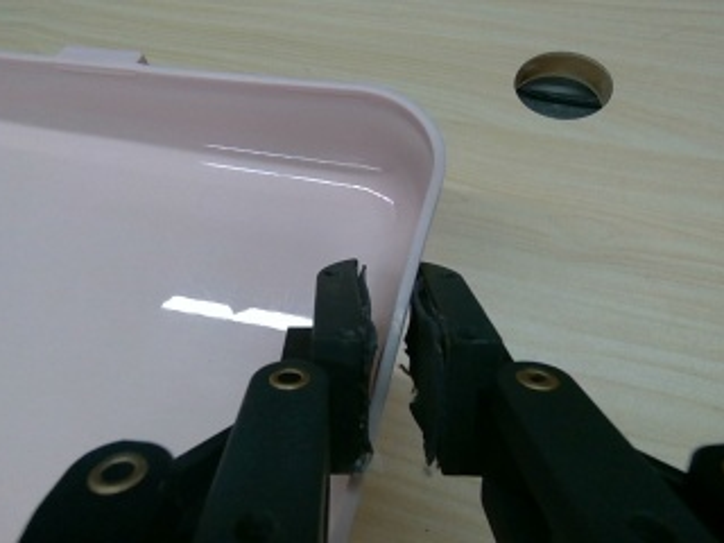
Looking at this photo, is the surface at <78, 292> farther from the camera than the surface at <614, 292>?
no
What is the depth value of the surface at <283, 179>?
183 mm
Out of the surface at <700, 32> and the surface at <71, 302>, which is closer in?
the surface at <71, 302>
